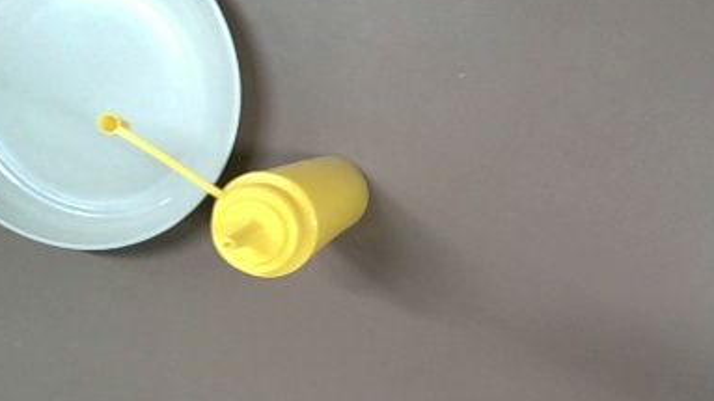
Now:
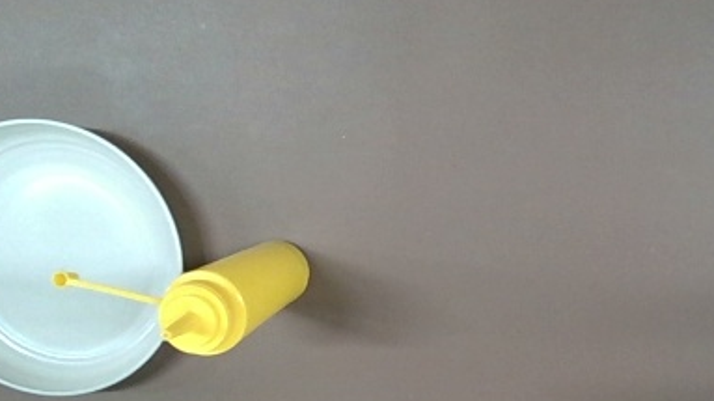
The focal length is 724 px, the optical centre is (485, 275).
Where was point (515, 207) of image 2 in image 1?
[613, 221]
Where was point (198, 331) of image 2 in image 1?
[258, 247]
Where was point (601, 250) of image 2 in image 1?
[682, 299]
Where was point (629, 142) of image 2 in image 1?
out of view
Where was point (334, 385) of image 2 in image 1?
[345, 335]
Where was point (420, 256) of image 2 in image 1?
[492, 234]
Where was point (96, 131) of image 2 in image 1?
out of view
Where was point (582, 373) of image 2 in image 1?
out of view
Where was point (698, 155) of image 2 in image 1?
out of view
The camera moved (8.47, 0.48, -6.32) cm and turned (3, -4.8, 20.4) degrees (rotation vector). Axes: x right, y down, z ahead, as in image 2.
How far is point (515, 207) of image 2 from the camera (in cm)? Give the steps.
Same point in image 1: (613, 221)
Lens distortion: small
Without the rotation = (613, 221) rotated by (-3, 4.8, -20.4) degrees = (654, 205)
Disparity in x = 654 − 515 = 139 px
Pixels from centre = 654 − 485 = 169 px
Depth = (focal length × move right − pixels from centre × move ahead) / disparity = (724 × 8.47 − 169 × (-6.32)) / 139 = (6132.28 − (-1068.08)) / 139 = 7200.36 / 139 = 51.8 cm
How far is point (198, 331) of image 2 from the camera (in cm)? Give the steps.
Same point in image 1: (258, 247)
Lens distortion: small
Without the rotation = (258, 247) rotated by (-3, 4.8, -20.4) degrees = (332, 353)
Disparity in x = 332 − 198 = 134 px
Pixels from centre = 332 − 485 = -153 px
Depth = (focal length × move right − pixels from centre × move ahead) / disparity = (724 × 8.47 − (-153) × (-6.32)) / 134 = (6132.28 − 966.96) / 134 = 5165.32 / 134 = 38.5 cm
